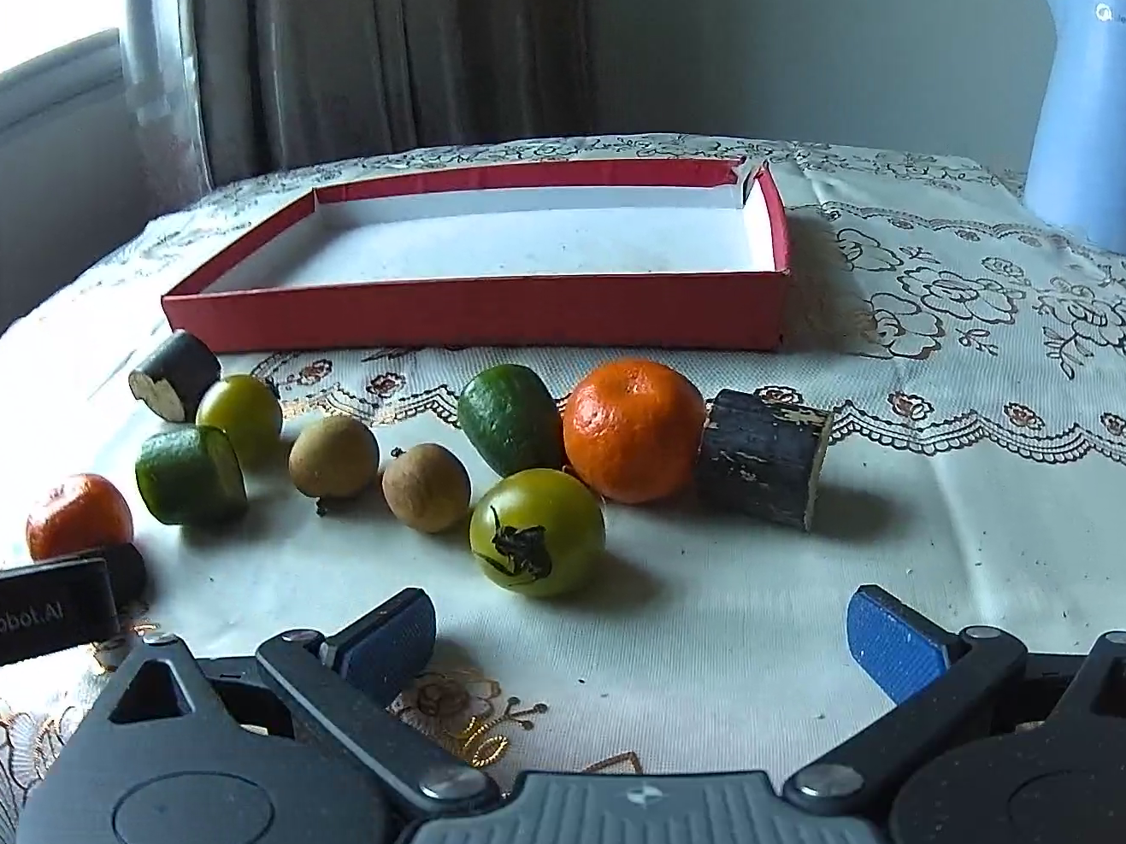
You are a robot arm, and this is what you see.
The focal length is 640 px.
### A person stands opposite the camera, facing it. Is 'reach left from the kettle' the right advice for getting the green fruit @ (536, 534)?
Options: no | yes
no

### Suppose someone mistakenly exchanged the positions of the green fruit @ (536, 534) and the kettle. Would the kettle end up on the right or left of the green fruit @ (536, 534) from this camera's view?
Options: right | left
left

